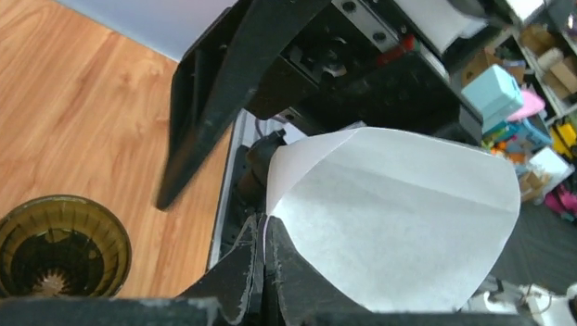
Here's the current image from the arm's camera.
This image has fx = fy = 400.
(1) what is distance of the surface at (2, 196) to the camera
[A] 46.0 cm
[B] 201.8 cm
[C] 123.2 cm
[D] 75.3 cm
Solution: A
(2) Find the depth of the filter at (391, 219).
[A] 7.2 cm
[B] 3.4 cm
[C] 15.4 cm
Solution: C
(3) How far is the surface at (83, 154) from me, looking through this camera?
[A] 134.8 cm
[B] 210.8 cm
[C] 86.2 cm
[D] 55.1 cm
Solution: D
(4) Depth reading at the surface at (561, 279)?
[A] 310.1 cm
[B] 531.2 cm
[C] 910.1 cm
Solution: A
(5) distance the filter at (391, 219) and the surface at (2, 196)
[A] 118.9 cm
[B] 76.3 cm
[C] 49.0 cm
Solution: C
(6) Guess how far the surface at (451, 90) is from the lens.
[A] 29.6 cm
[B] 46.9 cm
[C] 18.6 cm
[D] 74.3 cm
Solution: C
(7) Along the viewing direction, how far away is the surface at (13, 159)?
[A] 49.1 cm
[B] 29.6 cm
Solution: A
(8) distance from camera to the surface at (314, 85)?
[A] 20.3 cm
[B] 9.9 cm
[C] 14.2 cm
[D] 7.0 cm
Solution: A
